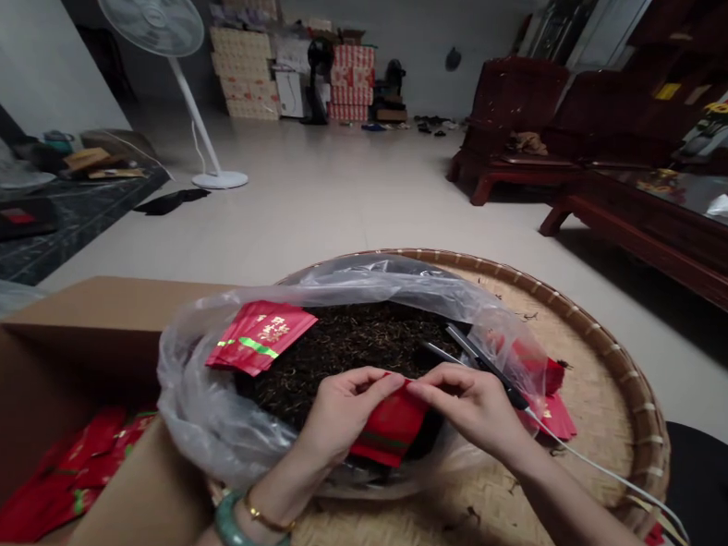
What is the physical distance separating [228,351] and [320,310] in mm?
135

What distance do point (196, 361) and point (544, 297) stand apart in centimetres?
65.1

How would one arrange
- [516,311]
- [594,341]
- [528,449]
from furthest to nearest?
[516,311] > [594,341] > [528,449]

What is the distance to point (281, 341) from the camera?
40.8 centimetres

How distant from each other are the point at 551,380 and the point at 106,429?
0.953m

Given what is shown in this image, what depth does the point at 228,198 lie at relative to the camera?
197.1cm

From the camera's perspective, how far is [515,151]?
6.152 feet

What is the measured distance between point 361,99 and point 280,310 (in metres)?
4.663

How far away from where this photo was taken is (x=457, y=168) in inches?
84.11

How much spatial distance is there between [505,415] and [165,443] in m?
0.406

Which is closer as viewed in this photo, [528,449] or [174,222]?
[528,449]

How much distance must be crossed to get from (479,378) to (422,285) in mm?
215

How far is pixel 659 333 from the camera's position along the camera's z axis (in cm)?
119.9

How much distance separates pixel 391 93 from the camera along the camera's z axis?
427.3 cm

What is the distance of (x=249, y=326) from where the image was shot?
423 millimetres

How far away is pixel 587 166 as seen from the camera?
1882 millimetres

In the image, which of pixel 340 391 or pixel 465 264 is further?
pixel 465 264

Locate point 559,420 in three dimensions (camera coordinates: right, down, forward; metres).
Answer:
(0.287, 0.285, 0.417)

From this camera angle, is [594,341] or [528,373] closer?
[528,373]

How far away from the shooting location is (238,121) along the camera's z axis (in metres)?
3.582

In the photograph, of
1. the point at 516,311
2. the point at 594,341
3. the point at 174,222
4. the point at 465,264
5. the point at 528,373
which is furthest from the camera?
the point at 174,222

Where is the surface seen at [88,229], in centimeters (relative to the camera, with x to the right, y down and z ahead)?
(-126.9, -27.5, 145.7)

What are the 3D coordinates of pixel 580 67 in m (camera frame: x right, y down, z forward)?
(2.400, -3.021, 2.743)
